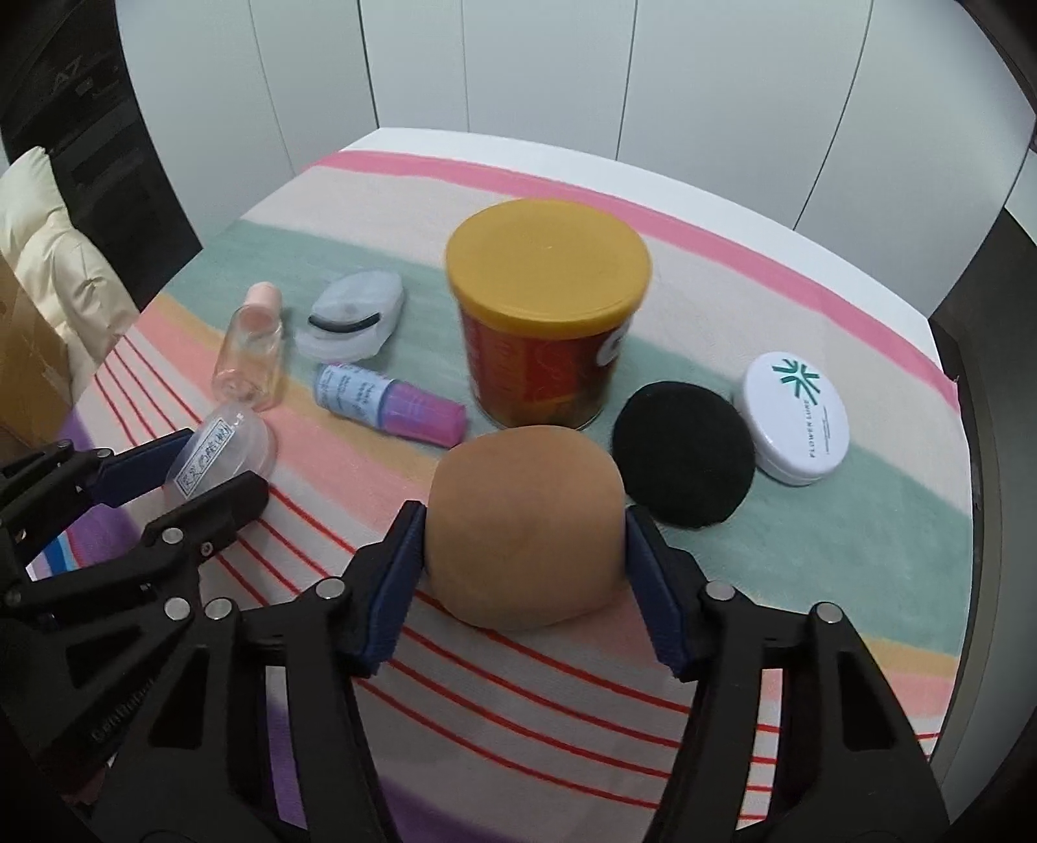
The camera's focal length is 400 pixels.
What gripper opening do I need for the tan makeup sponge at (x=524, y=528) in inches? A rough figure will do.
Roughly 2 inches.
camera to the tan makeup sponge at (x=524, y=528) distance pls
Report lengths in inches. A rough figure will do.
Roughly 4 inches.
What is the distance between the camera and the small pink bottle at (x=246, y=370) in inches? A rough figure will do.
Roughly 5 inches.
